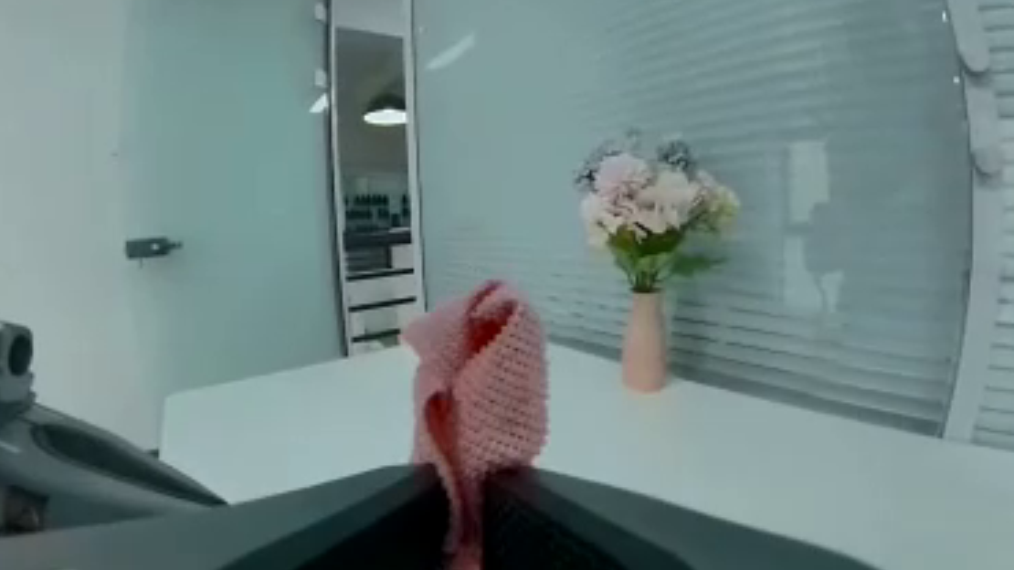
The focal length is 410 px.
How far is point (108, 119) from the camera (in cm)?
131.1
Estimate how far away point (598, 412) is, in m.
0.449
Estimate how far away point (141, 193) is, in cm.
140.5
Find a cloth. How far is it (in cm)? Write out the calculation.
Pixel: (483, 376)
Opposite edges: (418, 432), (547, 423)
Apparent size = √((547 - 418)² + (432 - 423)²) = 129 px
Real size ≈ 3.4 cm
Distance = focal length × real size / apparent size = 410 × 3.4 / 129 = 10.8 cm
